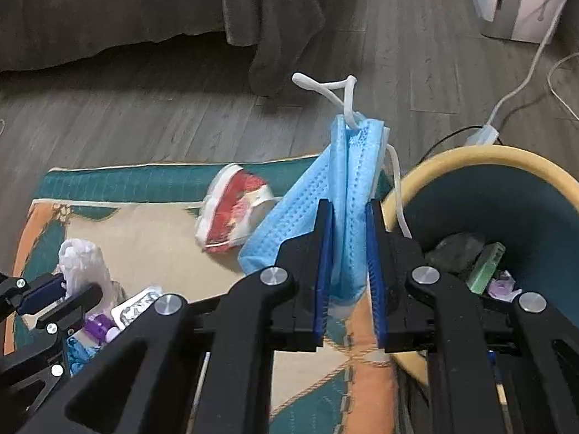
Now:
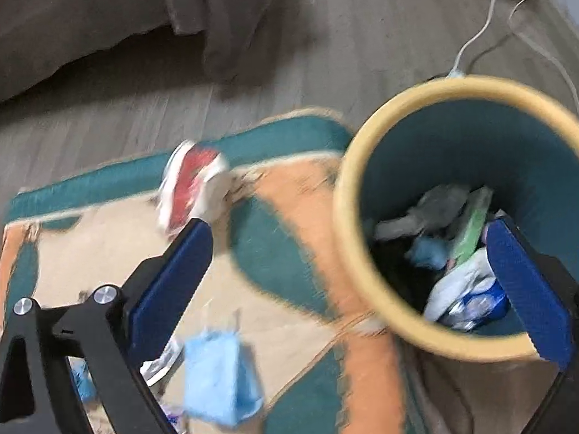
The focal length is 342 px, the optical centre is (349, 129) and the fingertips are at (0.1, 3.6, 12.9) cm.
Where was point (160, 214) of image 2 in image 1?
[199, 227]
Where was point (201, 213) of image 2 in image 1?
[244, 235]
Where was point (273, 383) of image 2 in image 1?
[282, 393]
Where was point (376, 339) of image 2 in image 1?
[381, 369]
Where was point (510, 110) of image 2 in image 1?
[535, 181]
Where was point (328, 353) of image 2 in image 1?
[337, 375]
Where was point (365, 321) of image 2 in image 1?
[374, 352]
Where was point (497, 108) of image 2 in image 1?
[524, 177]
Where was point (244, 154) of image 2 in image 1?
[289, 186]
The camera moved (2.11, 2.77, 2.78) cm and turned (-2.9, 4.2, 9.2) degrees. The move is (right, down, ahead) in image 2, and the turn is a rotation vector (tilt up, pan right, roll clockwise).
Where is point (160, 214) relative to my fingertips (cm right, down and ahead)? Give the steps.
Match in image 1: (199, 227)
Lens distortion: too large to triangulate
Estimated depth ≈ 30.0 cm
Right of the camera ≈ -19.2 cm
Down from the camera ≈ 8.7 cm
From the fingertips = (right, down, depth) - fingertips = (-19.2, 8.7, 30.0) - (0.1, 3.6, 12.9) = (-19.3, 5.1, 17.1) cm
Between the fingers? no
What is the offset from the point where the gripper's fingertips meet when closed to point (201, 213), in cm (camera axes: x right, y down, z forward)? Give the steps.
Match in image 1: (244, 235)
Lens distortion: too large to triangulate
Estimated depth ≈ 25.7 cm
Right of the camera ≈ -12.2 cm
Down from the camera ≈ 7.0 cm
From the fingertips = (right, down, depth) - fingertips = (-12.2, 7.0, 25.7) - (0.1, 3.6, 12.9) = (-12.3, 3.4, 12.8) cm
Between the fingers? no
